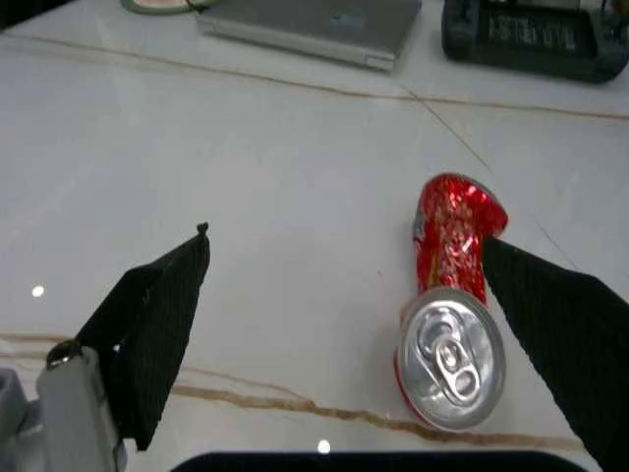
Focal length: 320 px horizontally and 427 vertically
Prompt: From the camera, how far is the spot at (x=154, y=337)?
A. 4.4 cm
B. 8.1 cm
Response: B.

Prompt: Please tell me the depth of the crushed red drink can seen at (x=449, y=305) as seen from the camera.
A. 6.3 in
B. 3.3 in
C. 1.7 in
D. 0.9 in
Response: A.

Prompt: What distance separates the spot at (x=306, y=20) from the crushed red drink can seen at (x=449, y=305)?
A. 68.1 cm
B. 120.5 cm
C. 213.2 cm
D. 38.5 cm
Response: D.

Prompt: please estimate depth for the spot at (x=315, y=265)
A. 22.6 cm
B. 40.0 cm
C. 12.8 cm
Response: A.

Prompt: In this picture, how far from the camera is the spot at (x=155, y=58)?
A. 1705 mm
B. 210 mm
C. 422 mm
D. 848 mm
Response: C.

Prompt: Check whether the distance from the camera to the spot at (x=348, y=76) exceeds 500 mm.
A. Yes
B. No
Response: B.

